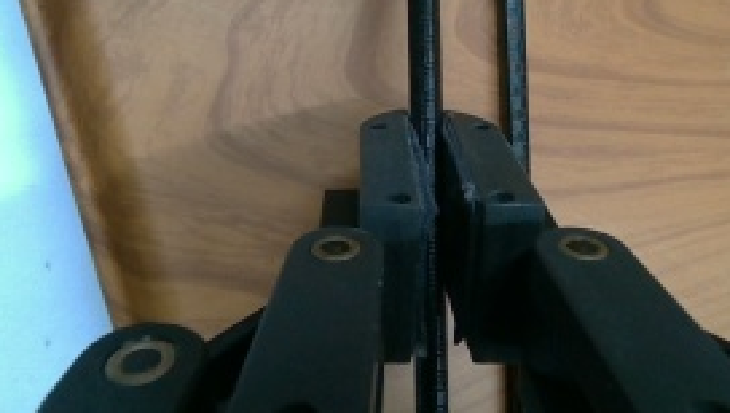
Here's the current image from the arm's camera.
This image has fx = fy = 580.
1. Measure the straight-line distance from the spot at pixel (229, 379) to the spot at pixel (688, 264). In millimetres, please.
117 millimetres
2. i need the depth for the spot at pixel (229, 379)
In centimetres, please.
6.8 centimetres
